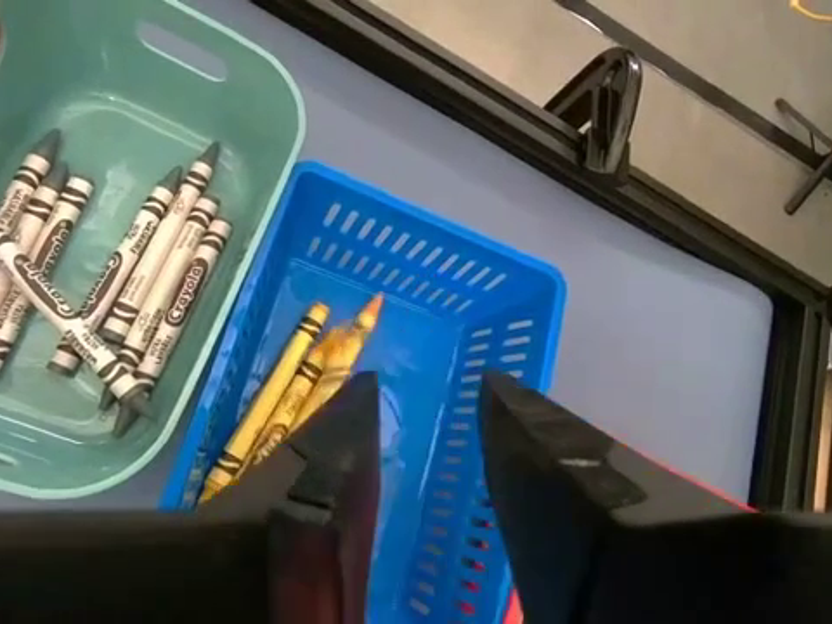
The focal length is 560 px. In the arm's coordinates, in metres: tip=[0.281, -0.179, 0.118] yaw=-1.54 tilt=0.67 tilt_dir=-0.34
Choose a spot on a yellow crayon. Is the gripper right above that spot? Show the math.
Yellow crayon: at (340, 357)
Where the gripper would land: (315, 432)
Gap right in the picture ≈ 0.009 m
Gap up in the picture ≈ 0.030 m
Picture right, in the arm's axes = (cos(yaw), sin(yaw)) = (cos(-1.54), sin(-1.54)) = (0.031, -1.000)
Picture up, in the arm's axes = (-sin(yaw), cos(yaw)) = (1.000, 0.031)
Move = gap right × picture right + gap up × picture up = 0.009 × (0.031, -1.000) + 0.030 × (1.000, 0.031) = (0.030, -0.008) m
Target = tip + move = (0.281, -0.179) + (0.030, -0.008) = (0.311, -0.187) m
Length of the move = √(0.030² + (-0.008)²) = 0.031 m
Lined up (within 0.02 m)? 0.031 ≥ 0.02, so no
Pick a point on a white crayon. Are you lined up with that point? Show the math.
White crayon: at (63, 363)
Where the gripper would land: (315, 432)
Gap right in the picture ≈ -0.091 m
Gap up in the picture ≈ 0.022 m
Picture right, in the arm's axes = (cos(yaw), sin(yaw)) = (cos(-1.54), sin(-1.54)) = (0.031, -1.000)
Picture up, in the arm's axes = (-sin(yaw), cos(yaw)) = (1.000, 0.031)
Move = gap right × picture right + gap up × picture up = -0.091 × (0.031, -1.000) + 0.022 × (1.000, 0.031) = (0.019, 0.092) m
Target = tip + move = (0.281, -0.179) + (0.019, 0.092) = (0.300, -0.087) m
Length of the move = √(0.019² + 0.092²) = 0.094 m
Lined up (within 0.02 m)? 0.094 ≥ 0.02, so no
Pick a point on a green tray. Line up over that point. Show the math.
Green tray: at (103, 75)
Where the gripper would land: (315, 432)
Gap right in the picture ≈ -0.090 m
Gap up in the picture ≈ 0.132 m
Picture right, in the arm's axes = (cos(yaw), sin(yaw)) = (cos(-1.54), sin(-1.54)) = (0.031, -1.000)
Picture up, in the arm's axes = (-sin(yaw), cos(yaw)) = (1.000, 0.031)
Move = gap right × picture right + gap up × picture up = -0.090 × (0.031, -1.000) + 0.132 × (1.000, 0.031) = (0.129, 0.094) m
Target = tip + move = (0.281, -0.179) + (0.129, 0.094) = (0.410, -0.085) m
Length of the move = √(0.129² + 0.094²) = 0.160 m
Lined up already (within 0.02 m)? 0.160 ≥ 0.02, so no
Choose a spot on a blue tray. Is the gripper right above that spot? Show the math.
Blue tray: at (472, 312)
Where the gripper would land: (315, 432)
Gap right in the picture ≈ 0.067 m
Gap up in the picture ≈ 0.052 m
Picture right, in the arm's axes = (cos(yaw), sin(yaw)) = (cos(-1.54), sin(-1.54)) = (0.031, -1.000)
Picture up, in the arm's axes = (-sin(yaw), cos(yaw)) = (1.000, 0.031)
Move = gap right × picture right + gap up × picture up = 0.067 × (0.031, -1.000) + 0.052 × (1.000, 0.031) = (0.054, -0.065) m
Target = tip + move = (0.281, -0.179) + (0.054, -0.065) = (0.335, -0.244) m
Length of the move = √(0.054² + (-0.065)²) = 0.085 m
Lined up (within 0.02 m)? 0.085 ≥ 0.02, so no
